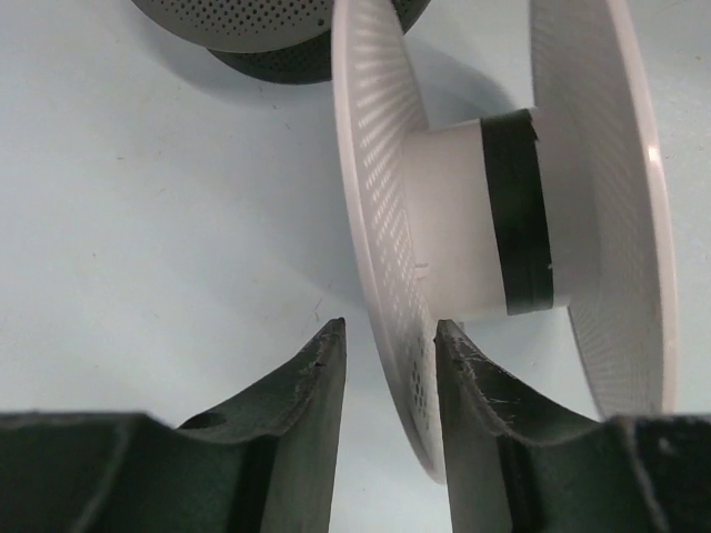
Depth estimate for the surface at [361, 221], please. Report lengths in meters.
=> Around 0.116 m.
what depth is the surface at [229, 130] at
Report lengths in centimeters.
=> Estimated at 33.5 cm.
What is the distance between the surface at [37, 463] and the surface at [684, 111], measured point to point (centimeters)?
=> Straight line: 31.9 cm.
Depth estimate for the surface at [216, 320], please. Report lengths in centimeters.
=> 35.2 cm.
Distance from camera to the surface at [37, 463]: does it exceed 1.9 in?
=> No.
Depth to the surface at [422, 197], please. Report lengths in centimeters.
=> Roughly 16.8 cm.
